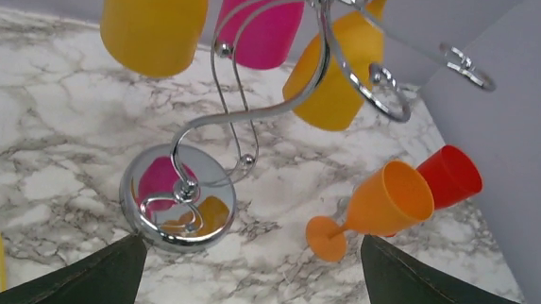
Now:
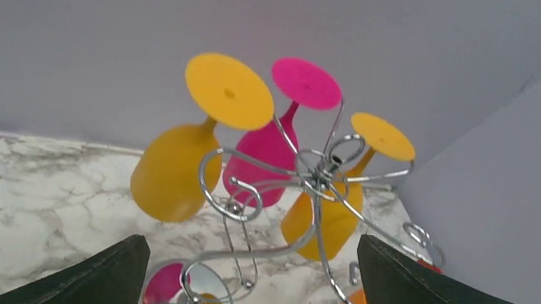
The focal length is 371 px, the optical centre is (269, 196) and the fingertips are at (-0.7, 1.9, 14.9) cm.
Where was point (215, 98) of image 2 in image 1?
out of view
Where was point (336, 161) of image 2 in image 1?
out of view
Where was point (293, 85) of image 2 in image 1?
out of view
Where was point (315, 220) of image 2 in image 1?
[325, 50]
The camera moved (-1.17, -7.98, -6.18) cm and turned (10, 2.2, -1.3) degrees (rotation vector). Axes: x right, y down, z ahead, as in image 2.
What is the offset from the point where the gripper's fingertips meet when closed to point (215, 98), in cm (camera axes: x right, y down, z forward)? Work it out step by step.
In image 1: out of view, so can't triangulate
Depth by eye ≈ 28.0 cm
Right of the camera = (x - centre x) · depth / focal length = (215 - 269) · 28.0 / 371 = -4.1 cm
Down from the camera = (y - centre y) · depth / focal length = (98 - 196) · 28.0 / 371 = -7.4 cm
Offset = (right, down, depth) - fingertips = (-4.1, -7.4, 28.0) - (-0.7, 1.9, 14.9) = (-3.4, -9.3, 13.1) cm
Is that point where the fingertips would close? no
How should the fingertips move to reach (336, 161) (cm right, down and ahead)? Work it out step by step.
In image 1: out of view, so can't triangulate
Depth by eye ≈ 31.1 cm
Right of the camera = (x - centre x) · depth / focal length = (336 - 269) · 31.1 / 371 = 5.6 cm
Down from the camera = (y - centre y) · depth / focal length = (161 - 196) · 31.1 / 371 = -2.9 cm
Offset = (right, down, depth) - fingertips = (5.6, -2.9, 31.1) - (-0.7, 1.9, 14.9) = (6.3, -4.8, 16.2) cm
Is that point where the fingertips would close? no
